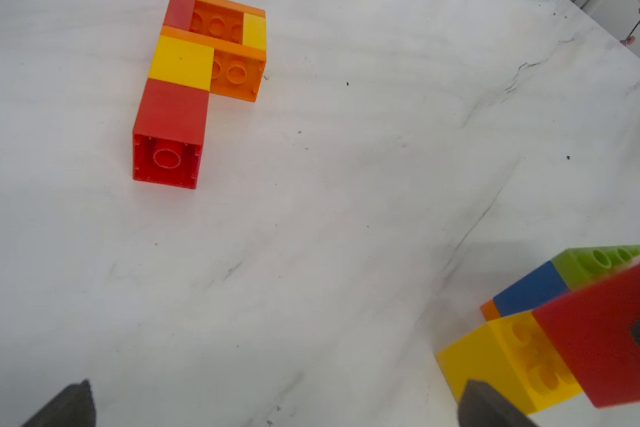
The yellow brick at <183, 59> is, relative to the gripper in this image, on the left.
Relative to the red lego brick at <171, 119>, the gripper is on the right.
